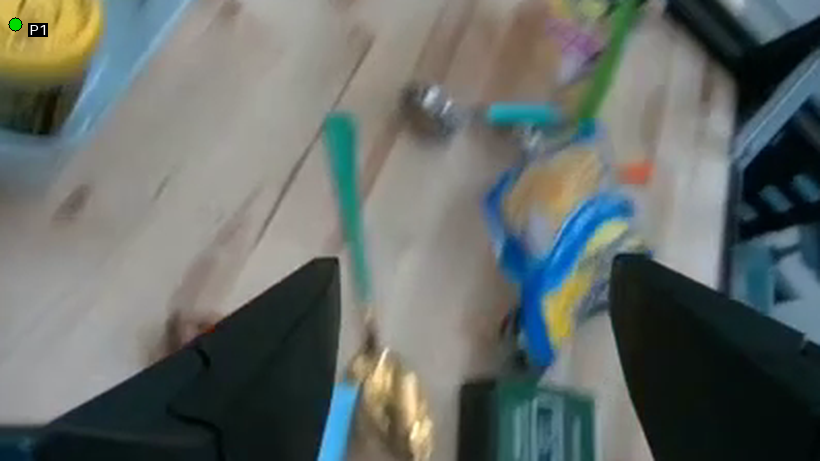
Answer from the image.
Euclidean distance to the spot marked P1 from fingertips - 183 mm
